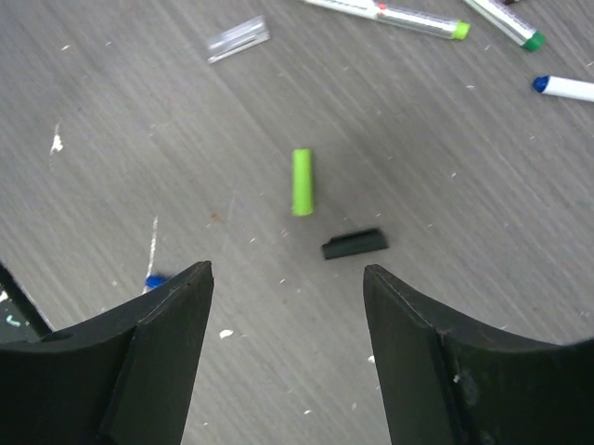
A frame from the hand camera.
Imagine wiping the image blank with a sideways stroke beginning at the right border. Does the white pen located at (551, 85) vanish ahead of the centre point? yes
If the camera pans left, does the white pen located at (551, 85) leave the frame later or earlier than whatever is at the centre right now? earlier
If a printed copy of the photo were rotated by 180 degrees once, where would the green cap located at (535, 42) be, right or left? left
